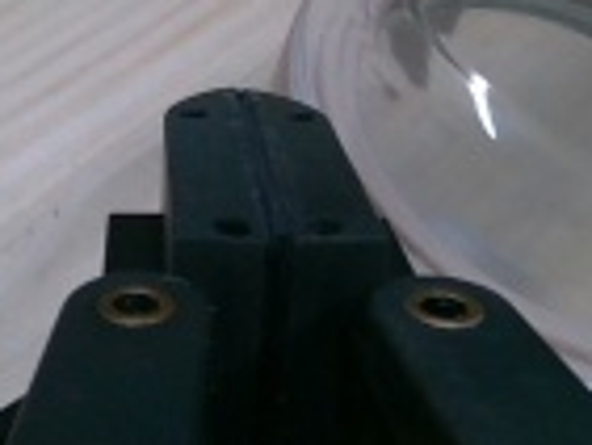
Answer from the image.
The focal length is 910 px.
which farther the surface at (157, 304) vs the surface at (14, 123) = The surface at (14, 123).
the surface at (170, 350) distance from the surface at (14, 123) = 15.6 centimeters.
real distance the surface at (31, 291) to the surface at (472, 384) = 13.9 centimeters.
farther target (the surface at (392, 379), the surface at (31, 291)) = The surface at (31, 291).
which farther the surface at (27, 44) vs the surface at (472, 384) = The surface at (27, 44).
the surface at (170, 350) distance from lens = 7.0 centimeters.
